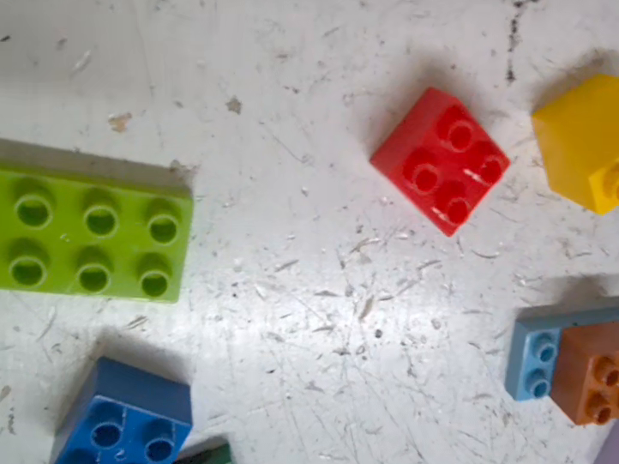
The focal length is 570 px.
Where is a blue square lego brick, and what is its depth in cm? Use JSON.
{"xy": [122, 435], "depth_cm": 16.7}
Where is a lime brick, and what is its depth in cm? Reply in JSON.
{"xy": [19, 228], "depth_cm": 15.2}
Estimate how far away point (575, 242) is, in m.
0.235
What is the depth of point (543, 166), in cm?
21.6
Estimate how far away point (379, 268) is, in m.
0.207
